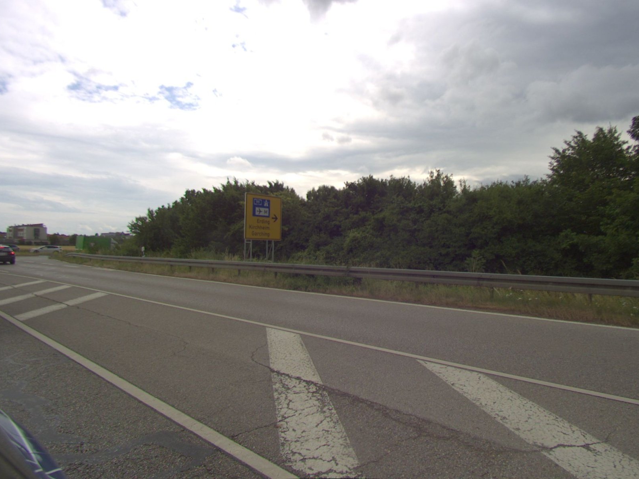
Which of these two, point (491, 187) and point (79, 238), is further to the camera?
point (79, 238)

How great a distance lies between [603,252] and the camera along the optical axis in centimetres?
1653

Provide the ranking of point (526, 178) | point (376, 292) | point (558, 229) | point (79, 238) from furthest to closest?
point (79, 238) > point (526, 178) > point (558, 229) > point (376, 292)

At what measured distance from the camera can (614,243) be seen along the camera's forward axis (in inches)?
629

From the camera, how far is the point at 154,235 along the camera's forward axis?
39506mm

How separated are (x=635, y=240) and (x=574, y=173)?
5.14m

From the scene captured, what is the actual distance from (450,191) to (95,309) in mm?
19328

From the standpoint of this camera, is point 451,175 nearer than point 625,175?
No

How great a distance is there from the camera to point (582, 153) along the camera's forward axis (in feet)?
67.1

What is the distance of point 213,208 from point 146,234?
494 inches

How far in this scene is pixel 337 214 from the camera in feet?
88.3

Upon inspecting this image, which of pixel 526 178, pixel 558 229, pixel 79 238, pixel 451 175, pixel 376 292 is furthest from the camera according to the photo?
pixel 79 238

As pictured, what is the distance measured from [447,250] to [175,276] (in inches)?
508

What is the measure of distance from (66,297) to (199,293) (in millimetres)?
3608

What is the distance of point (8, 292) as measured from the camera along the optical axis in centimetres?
1341

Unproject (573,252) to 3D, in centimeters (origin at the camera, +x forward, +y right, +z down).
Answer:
(1784, 1170, 57)

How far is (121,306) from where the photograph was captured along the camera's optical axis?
9.83 m

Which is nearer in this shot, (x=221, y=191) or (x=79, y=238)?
(x=221, y=191)

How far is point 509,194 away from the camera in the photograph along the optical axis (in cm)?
2017

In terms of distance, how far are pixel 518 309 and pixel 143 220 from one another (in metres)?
39.3

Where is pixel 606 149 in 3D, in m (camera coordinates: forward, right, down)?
(20.02, 14.94, -4.54)

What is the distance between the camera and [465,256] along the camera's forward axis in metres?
19.4

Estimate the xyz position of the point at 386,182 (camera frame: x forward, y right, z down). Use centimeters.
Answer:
(2773, 471, -387)
